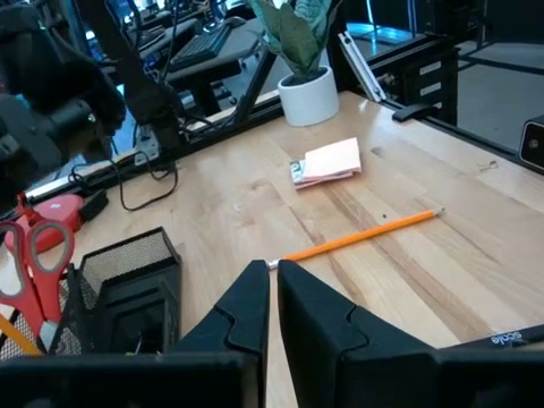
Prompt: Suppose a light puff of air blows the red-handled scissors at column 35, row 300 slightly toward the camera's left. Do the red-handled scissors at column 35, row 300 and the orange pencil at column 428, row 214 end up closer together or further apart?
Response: further apart

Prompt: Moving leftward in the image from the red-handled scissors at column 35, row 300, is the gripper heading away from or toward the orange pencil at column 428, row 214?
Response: away from

